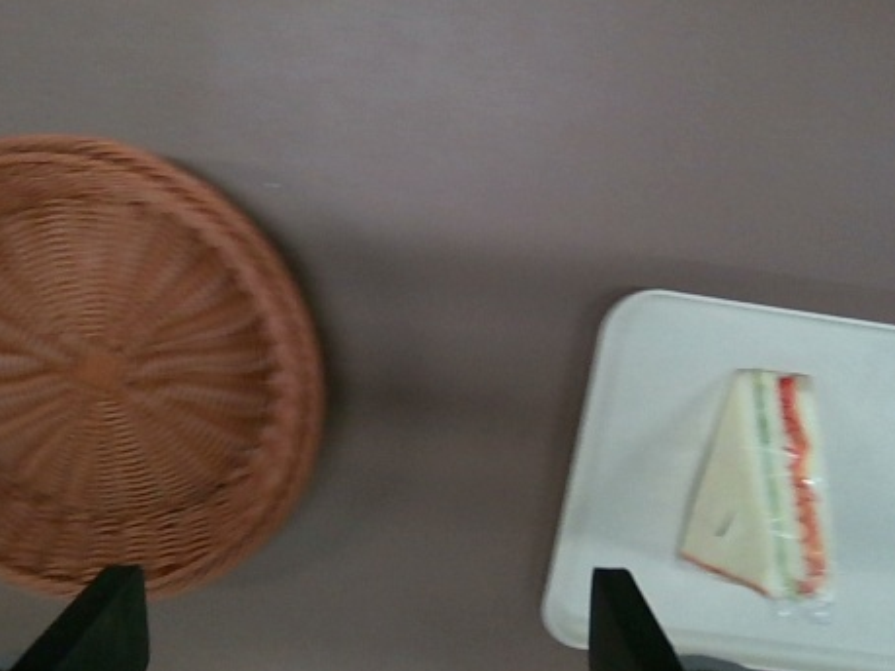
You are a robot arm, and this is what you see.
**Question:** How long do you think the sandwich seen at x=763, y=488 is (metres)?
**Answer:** Lengthwise, the sandwich seen at x=763, y=488 comes in at around 0.137 m.

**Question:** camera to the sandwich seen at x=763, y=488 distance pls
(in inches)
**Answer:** In this image, the depth of the sandwich seen at x=763, y=488 is roughly 18.1 in.

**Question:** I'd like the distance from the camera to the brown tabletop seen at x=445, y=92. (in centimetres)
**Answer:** The brown tabletop seen at x=445, y=92 is at a depth of 46.0 cm.

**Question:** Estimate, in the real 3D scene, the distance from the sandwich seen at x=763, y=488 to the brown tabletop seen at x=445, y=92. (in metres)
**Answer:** The direct distance between the sandwich seen at x=763, y=488 and the brown tabletop seen at x=445, y=92 works out to 0.310 m.

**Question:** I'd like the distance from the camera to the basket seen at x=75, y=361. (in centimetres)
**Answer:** From the viewpoint of this photo, the basket seen at x=75, y=361 is 49.0 cm away.

